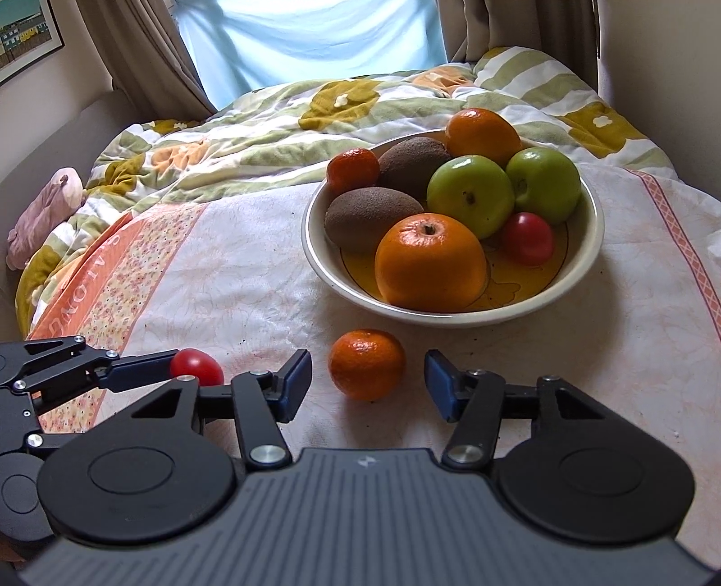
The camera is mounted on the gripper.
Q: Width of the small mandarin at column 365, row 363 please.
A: approx. 1.5 in
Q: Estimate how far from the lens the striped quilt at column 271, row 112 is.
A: approx. 40.3 in
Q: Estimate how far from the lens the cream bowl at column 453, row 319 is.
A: approx. 5.8 in
